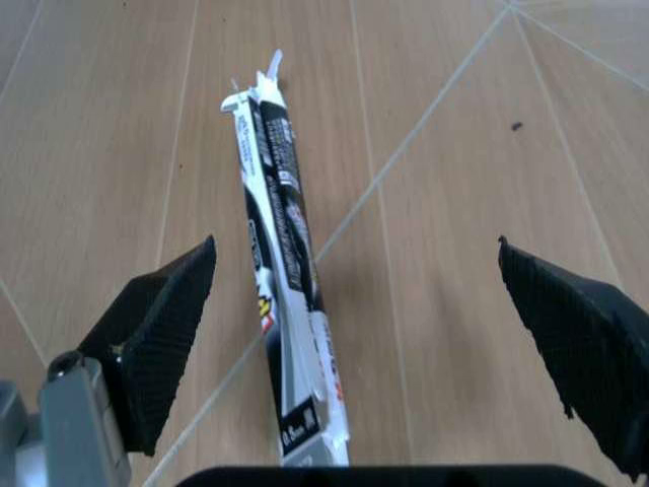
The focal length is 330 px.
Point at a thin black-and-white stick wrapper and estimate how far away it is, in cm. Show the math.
Pixel: (289, 293)
Edge pixels: (253, 267), (311, 257)
Size in the image = √((311 - 253)² + (267 - 257)²) = 59 px
Real size ≈ 3.2 cm
Depth = focal length × real size / size in the image = 330 × 3.2 / 59 = 17.9 cm
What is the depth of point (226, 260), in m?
0.211
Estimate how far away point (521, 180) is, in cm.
23.0
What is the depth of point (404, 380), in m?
0.186
